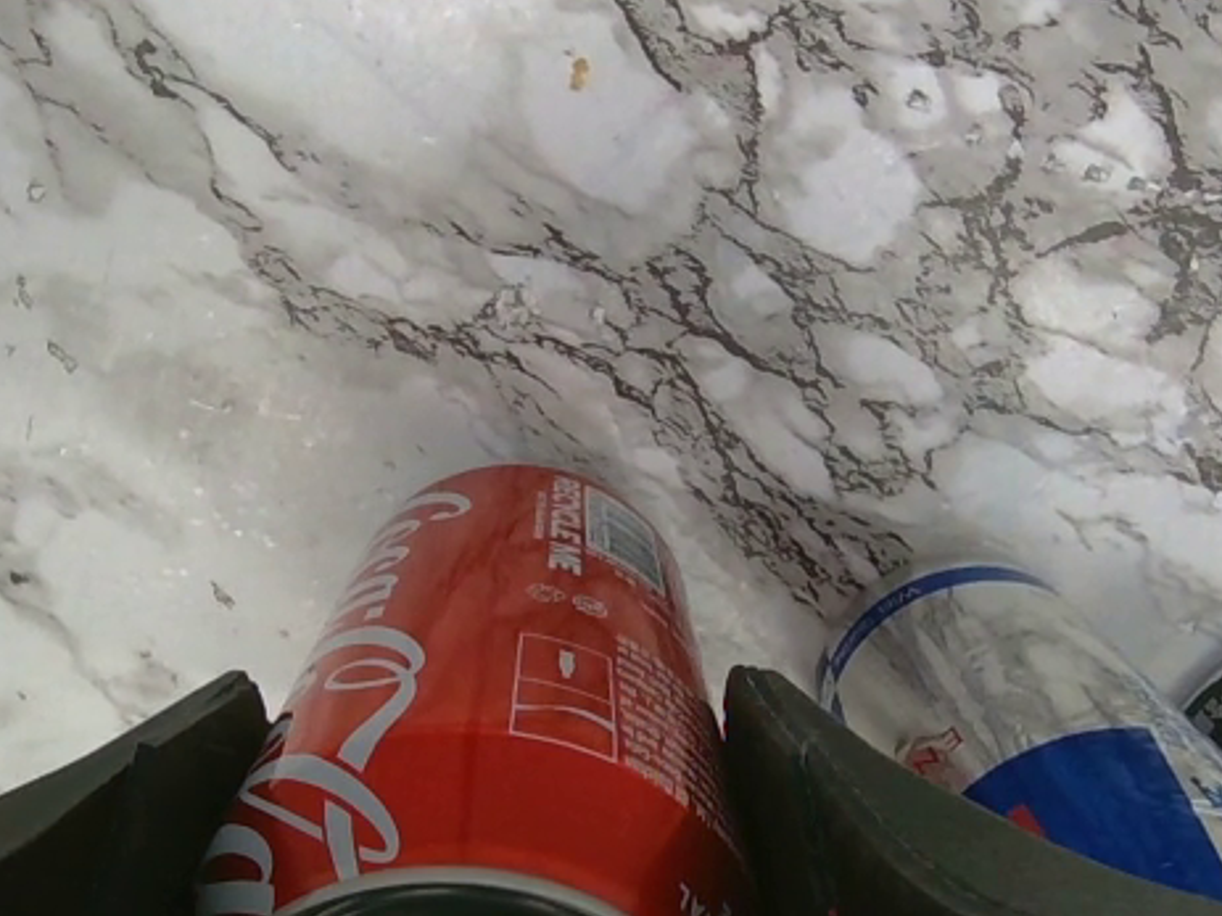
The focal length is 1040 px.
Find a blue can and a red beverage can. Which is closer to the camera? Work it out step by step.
Blue can: at (964, 669), depth ~ 16.8 cm
Red beverage can: at (476, 906), depth ~ 9.7 cm
Depths: 9.7 < 16.8
Answer: red beverage can
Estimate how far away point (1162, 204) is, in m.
0.177
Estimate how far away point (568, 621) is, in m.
0.137
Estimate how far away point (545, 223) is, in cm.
17.9
